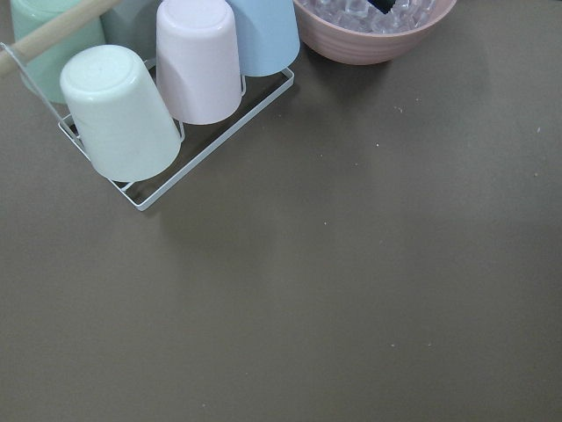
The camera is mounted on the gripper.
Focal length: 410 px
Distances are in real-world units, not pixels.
> Determine the distance from pixel column 250, row 305 to pixel column 144, row 201.
It's about 137 mm.
> distance camera pixel column 144, row 201
379 mm or so.
> Q: distance between pixel column 434, row 81 and pixel column 474, row 370?
roughly 290 mm
